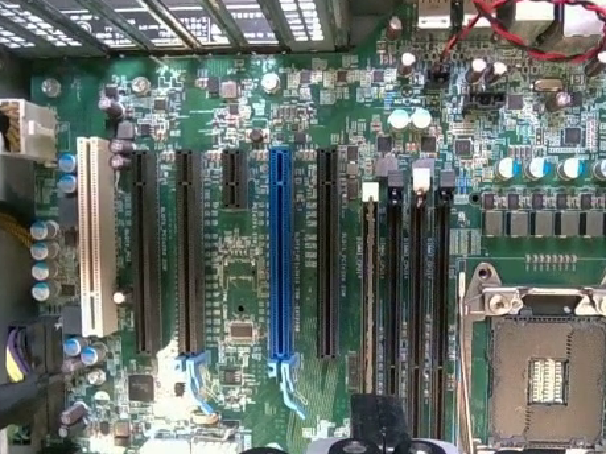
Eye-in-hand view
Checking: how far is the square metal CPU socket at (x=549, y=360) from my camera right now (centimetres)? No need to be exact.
22

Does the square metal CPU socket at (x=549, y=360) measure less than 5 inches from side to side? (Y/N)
Y

